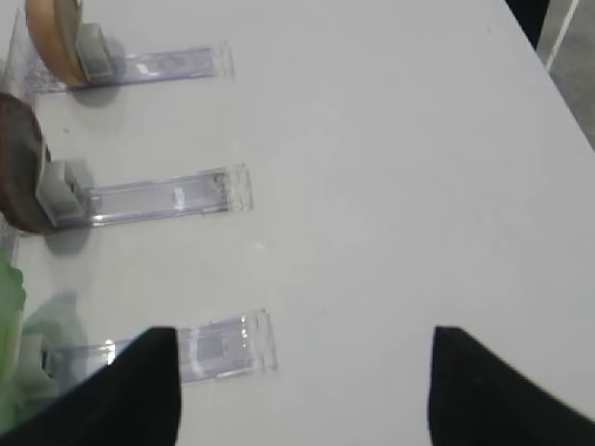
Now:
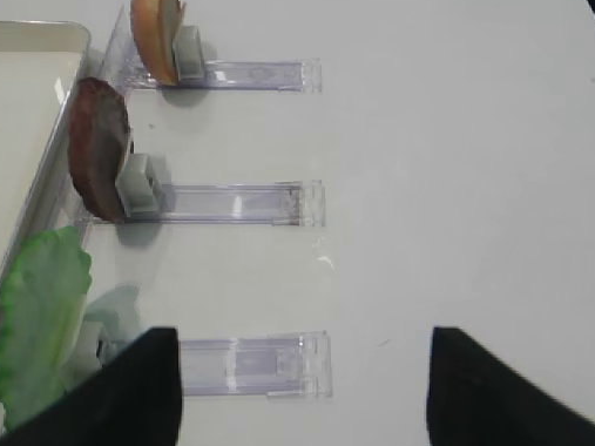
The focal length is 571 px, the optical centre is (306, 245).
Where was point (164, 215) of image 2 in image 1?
[92, 219]
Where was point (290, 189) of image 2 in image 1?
[215, 176]
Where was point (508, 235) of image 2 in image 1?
[425, 194]
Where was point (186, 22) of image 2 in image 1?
[85, 20]
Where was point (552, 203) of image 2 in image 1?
[461, 159]
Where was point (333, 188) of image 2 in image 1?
[257, 170]
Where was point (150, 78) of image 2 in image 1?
[58, 81]
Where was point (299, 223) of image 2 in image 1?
[228, 209]
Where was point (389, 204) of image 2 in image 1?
[311, 179]
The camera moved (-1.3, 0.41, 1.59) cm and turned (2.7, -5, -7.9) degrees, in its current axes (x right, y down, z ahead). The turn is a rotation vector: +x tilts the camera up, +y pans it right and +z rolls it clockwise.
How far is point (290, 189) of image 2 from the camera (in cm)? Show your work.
In image 1: (215, 176)
Lens distortion: small
With the camera's turn undone = (215, 176) rotated by (-2.7, 5, 7.9) degrees = (274, 195)
Disparity in x = 274 - 290 = -16 px
Pixels from centre = 274 - 306 = -32 px
Depth = (focal length * move right - pixels from centre * move ahead) / disparity = (571 * (-1.3) - (-32) * 1.59) / (-16) = (-742.3 - (-50.88)) / (-16) = -691.42 / (-16) = 43.2 cm
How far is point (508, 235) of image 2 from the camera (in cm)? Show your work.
In image 1: (425, 194)
Lens distortion: small
With the camera's turn undone = (425, 194) rotated by (-2.7, 5, 7.9) degrees = (482, 241)
Disparity in x = 482 - 508 = -26 px
Pixels from centre = 482 - 306 = 176 px
Depth = (focal length * move right - pixels from centre * move ahead) / disparity = (571 * (-1.3) - 176 * 1.59) / (-26) = (-742.3 - 279.84) / (-26) = -1022.14 / (-26) = 39.3 cm
